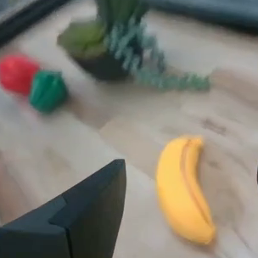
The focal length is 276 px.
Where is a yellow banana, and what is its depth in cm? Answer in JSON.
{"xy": [183, 188], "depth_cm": 21.3}
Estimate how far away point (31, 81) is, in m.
0.39
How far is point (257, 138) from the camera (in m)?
0.26
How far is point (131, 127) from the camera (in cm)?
31.1
